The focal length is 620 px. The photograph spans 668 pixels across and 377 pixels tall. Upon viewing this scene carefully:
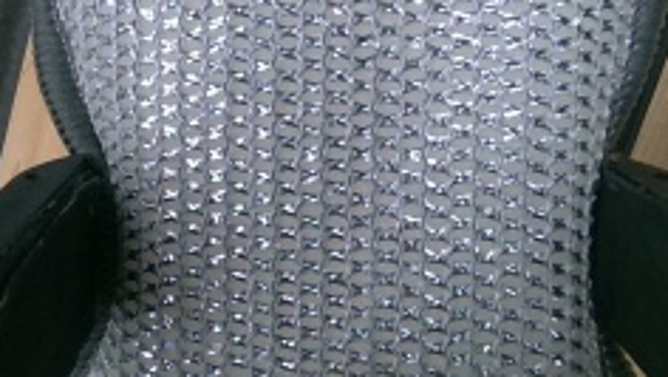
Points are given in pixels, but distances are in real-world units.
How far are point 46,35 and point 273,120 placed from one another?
0.033m

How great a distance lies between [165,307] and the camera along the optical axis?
8.2 centimetres

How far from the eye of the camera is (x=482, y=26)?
7.8cm

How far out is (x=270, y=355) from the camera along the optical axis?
0.082 meters

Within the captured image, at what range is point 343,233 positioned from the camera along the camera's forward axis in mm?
81

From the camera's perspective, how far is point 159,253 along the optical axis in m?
0.081

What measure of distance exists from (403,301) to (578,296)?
0.023 metres

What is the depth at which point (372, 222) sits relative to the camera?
0.081m

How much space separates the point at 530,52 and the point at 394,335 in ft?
0.132

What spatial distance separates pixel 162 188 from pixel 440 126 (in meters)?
0.037

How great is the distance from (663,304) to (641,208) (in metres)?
0.011

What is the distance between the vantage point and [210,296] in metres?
0.082

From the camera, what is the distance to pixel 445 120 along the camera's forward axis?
7.9cm

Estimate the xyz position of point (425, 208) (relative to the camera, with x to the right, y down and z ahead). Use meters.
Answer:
(0.011, 0.002, 0.081)

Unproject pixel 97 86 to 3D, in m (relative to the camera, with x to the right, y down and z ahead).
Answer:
(-0.032, -0.014, 0.079)

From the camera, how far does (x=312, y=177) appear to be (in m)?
0.080

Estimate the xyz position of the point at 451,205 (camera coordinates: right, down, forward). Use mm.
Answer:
(15, 2, 81)
